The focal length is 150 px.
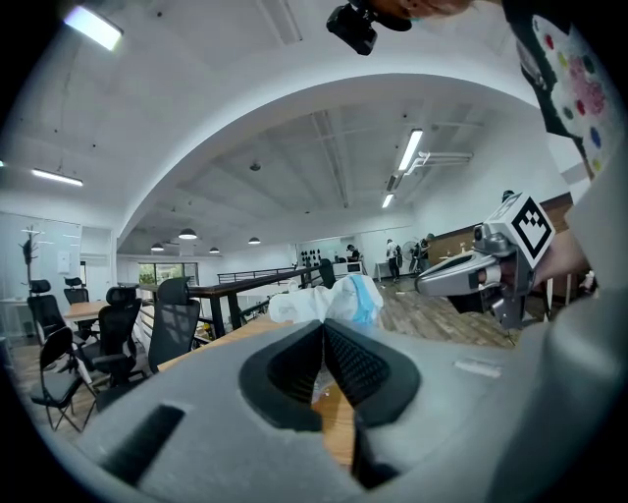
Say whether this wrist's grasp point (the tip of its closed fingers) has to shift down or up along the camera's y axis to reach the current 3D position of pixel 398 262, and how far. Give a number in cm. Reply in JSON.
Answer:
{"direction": "down", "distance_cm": 47.6}

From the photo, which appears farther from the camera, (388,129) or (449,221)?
(449,221)

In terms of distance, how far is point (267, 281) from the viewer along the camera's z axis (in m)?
1.348

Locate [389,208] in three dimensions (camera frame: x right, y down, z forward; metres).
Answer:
(2.828, -1.622, 5.534)

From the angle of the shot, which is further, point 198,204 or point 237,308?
point 198,204

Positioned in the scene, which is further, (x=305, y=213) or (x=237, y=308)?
(x=305, y=213)

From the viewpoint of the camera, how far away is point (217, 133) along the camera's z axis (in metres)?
0.850

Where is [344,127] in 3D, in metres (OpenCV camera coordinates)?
(0.479, -2.244, 2.253)

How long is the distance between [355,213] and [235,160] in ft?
14.845

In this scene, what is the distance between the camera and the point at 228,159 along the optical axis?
2.719 m

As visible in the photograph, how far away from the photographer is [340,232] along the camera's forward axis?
5.559 m

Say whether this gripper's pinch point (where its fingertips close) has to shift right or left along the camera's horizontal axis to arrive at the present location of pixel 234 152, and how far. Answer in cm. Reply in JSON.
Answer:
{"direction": "left", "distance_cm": 181.4}

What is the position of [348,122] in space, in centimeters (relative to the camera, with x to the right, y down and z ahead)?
(53.4, -226.2, 213.9)

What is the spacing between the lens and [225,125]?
2.696 ft

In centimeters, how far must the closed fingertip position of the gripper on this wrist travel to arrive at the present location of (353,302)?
2.4

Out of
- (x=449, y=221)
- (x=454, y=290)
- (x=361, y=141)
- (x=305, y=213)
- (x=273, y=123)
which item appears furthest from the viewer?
(x=305, y=213)

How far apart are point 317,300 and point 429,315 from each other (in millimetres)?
2800

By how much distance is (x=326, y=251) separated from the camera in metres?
5.460

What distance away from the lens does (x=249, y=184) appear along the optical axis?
3.754 meters

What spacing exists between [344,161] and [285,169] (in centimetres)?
152.2

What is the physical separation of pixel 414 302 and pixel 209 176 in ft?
18.610

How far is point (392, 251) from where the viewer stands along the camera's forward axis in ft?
17.316

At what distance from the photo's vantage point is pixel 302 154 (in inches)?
119.53

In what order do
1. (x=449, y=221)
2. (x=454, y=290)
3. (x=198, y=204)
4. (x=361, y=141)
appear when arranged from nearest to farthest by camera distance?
(x=454, y=290), (x=361, y=141), (x=449, y=221), (x=198, y=204)

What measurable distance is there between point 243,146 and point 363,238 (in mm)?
4785

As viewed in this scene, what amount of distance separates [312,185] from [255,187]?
1721 mm

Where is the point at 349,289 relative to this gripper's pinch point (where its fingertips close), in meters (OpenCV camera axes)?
(0.018, -0.019, 0.012)
